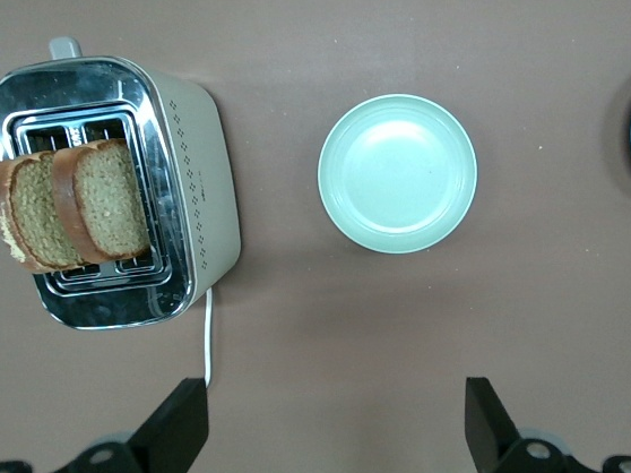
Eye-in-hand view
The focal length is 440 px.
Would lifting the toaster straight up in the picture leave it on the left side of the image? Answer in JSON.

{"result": "yes"}

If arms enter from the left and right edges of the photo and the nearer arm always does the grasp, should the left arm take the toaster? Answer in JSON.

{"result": "yes"}

